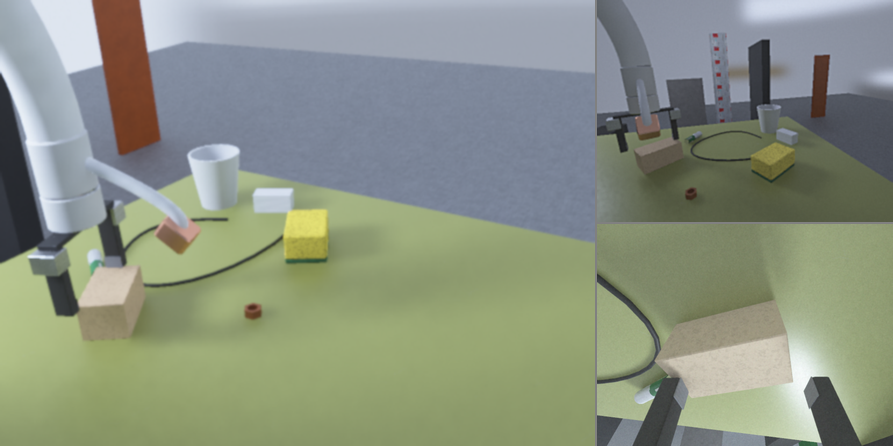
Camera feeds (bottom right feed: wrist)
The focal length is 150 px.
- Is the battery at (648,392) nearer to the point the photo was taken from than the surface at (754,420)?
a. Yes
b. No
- a
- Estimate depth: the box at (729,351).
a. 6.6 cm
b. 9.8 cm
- b
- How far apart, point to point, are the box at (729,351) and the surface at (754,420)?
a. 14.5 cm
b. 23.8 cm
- b
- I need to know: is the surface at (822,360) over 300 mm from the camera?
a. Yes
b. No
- b
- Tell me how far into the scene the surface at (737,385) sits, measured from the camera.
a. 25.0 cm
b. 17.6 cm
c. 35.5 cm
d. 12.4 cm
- d
